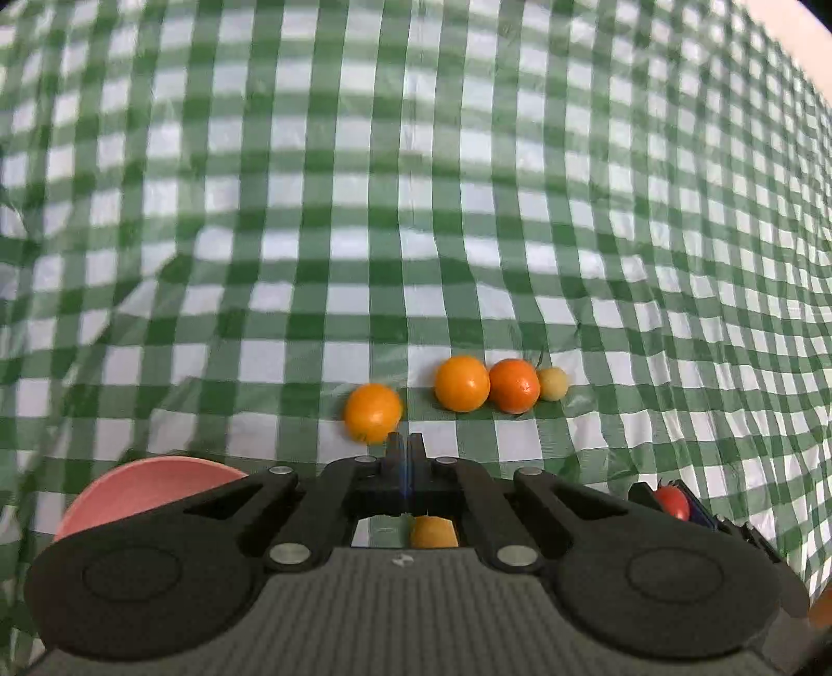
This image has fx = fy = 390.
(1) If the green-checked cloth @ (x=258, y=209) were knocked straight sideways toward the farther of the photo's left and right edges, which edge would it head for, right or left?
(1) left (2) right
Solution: (2)
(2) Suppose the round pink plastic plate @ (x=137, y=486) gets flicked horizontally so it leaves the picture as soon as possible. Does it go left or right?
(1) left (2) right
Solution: (1)
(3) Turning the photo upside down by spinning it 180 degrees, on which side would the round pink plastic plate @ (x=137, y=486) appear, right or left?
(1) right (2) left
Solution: (1)
